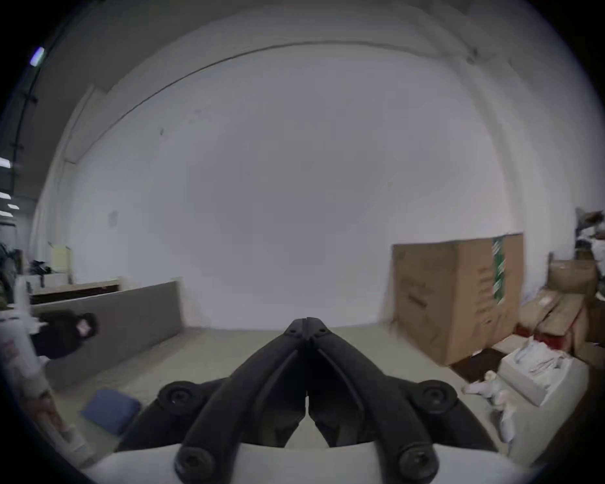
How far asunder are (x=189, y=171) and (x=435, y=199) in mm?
1894

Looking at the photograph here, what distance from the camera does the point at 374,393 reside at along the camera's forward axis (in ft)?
0.147

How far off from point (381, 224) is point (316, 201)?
0.447m

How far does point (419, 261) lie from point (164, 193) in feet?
6.180

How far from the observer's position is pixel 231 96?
4.124ft

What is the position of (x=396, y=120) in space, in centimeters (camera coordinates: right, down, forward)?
(72.7, -95.1, 110.7)

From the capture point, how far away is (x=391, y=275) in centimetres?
109.8

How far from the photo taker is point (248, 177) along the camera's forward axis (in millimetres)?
1200

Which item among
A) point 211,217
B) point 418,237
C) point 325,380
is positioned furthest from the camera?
point 211,217

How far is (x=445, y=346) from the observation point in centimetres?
49.8

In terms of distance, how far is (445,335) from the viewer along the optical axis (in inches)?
20.06

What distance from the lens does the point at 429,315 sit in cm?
65.3

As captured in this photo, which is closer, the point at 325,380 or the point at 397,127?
the point at 325,380

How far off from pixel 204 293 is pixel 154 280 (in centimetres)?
56.5

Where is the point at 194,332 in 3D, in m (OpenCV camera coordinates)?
(-0.764, 0.632, 1.050)

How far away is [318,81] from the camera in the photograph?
1180 mm

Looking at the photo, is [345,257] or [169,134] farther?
[169,134]

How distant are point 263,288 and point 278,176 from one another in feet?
2.452

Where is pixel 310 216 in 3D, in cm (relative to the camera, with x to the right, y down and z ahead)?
(5.1, -16.3, 115.4)

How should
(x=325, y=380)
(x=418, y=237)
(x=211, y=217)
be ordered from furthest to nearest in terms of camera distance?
(x=211, y=217)
(x=418, y=237)
(x=325, y=380)

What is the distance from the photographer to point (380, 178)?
112.1 cm

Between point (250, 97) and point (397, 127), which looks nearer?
point (397, 127)

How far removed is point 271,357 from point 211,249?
1290 millimetres
